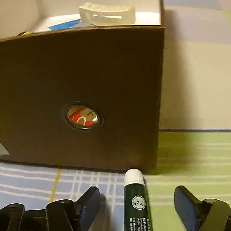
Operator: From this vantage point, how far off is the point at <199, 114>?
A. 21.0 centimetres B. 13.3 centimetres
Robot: A. 21.0 centimetres
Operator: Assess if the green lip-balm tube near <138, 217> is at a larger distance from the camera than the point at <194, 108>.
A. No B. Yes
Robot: A. No
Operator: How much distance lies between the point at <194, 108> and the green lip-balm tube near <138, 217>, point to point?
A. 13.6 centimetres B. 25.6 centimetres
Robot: A. 13.6 centimetres
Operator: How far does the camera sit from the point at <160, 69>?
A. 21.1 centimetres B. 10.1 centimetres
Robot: B. 10.1 centimetres
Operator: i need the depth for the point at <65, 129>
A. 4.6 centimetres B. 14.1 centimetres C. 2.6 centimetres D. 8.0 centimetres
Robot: B. 14.1 centimetres
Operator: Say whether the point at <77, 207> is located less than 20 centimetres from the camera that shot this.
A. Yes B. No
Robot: A. Yes
